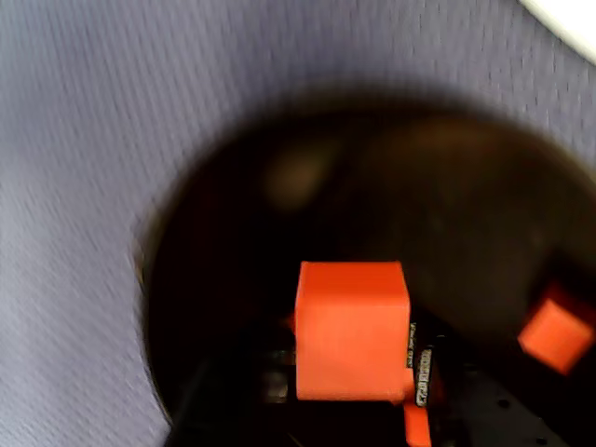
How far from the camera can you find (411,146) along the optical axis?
8.50 inches

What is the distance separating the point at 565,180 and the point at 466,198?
0.04 metres

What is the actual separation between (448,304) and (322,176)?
3.18 inches

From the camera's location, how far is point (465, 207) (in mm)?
213

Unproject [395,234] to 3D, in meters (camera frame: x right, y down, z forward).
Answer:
(0.027, 0.006, 0.228)

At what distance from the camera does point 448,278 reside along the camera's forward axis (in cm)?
22.3

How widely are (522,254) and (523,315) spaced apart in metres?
0.03

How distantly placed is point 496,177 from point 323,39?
3.79 inches

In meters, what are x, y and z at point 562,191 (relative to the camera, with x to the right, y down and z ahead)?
(0.095, -0.012, 0.194)

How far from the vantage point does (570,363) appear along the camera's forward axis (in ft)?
0.60

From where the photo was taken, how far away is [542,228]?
0.658 feet

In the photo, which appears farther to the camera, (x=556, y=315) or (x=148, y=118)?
(x=148, y=118)

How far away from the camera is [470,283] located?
8.63 inches

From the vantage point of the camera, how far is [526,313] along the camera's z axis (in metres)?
0.21

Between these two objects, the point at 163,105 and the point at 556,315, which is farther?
the point at 163,105

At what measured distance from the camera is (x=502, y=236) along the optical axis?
209mm

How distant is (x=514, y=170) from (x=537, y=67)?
0.04 m

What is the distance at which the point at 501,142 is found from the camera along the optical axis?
20.0 cm

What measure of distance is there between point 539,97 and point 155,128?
19.1cm

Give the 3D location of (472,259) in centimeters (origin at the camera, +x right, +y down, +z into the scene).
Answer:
(6.0, 1.7, 21.7)
